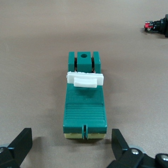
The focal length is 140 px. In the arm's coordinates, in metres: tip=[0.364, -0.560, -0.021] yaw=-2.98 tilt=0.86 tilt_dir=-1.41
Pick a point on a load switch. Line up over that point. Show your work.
Load switch: at (84, 104)
Where the gripper would land: (71, 136)
Offset right in the picture ≈ 0.016 m
Offset up in the picture ≈ 0.017 m
Picture right, in the arm's axes = (cos(yaw), sin(yaw)) = (cos(-2.98), sin(-2.98)) = (-0.987, -0.161)
Picture up, in the arm's axes = (-sin(yaw), cos(yaw)) = (0.161, -0.987)
Move = offset right × picture right + offset up × picture up = 0.016 × (-0.987, -0.161) + 0.017 × (0.161, -0.987) = (-0.013, -0.019) m
Goal = tip + move = (0.364, -0.560) + (-0.013, -0.019) = (0.351, -0.579) m
Distance to move = √((-0.013)² + (-0.019)²) = 0.023 m
Lined up to begin with (within 0.02 m)? 0.023 ≥ 0.02, so no
